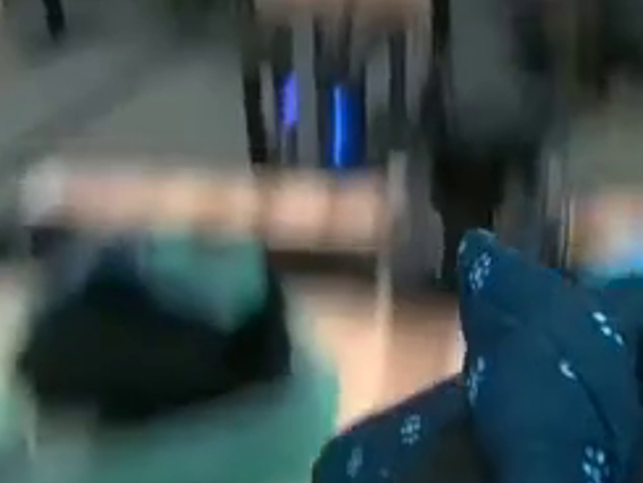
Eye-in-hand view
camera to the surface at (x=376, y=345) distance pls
It's about 22.5 inches away.
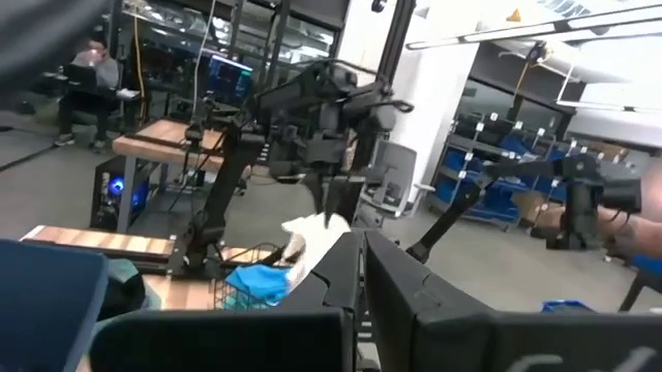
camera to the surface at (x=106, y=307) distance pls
It's about 23.6 inches away.
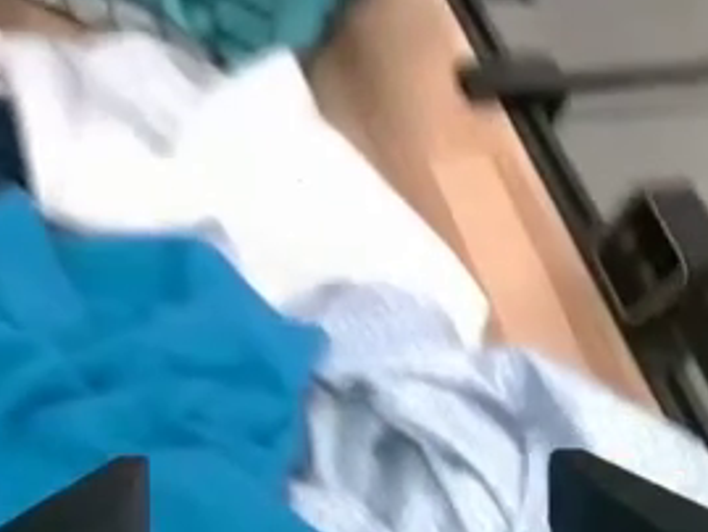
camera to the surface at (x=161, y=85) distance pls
It's about 15.6 inches away.
